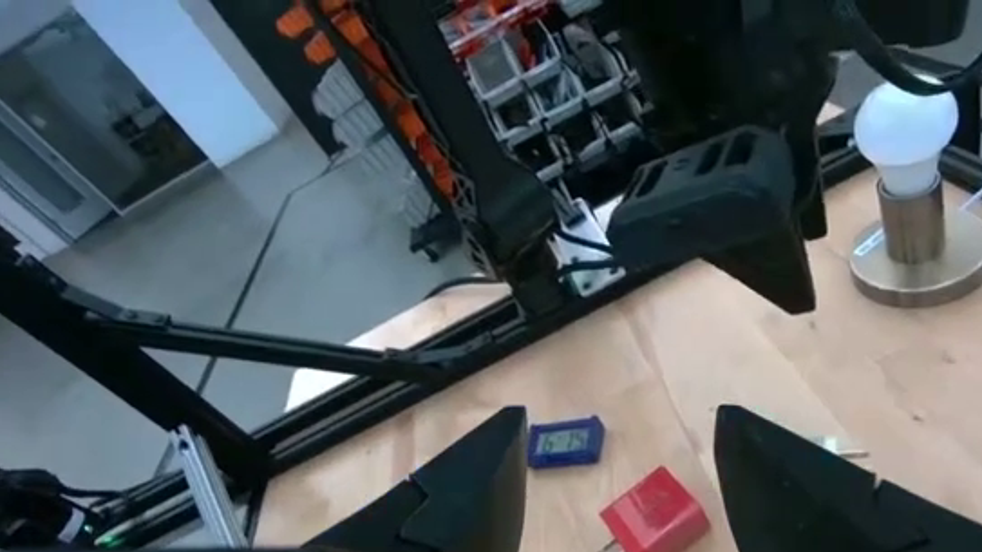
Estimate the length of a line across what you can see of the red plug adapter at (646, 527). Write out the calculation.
Real span ≈ 5.8 cm
Endpoints: (617, 551), (688, 493)
Span in pixels = √((688 - 617)² + (551 - 493)²) = 92 px
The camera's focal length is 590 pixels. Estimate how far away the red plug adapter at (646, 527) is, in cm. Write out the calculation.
Distance from the camera = focal length · real span / span in pixels = 590 · 5.8 / 92 = 37.2 cm
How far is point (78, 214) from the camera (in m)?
5.05
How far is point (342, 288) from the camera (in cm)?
288.3
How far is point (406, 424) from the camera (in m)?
0.59
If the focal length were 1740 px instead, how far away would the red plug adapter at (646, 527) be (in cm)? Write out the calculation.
Distance from the camera = focal length · real span / span in pixels = 1740 · 5.8 / 92 = 109.7 cm
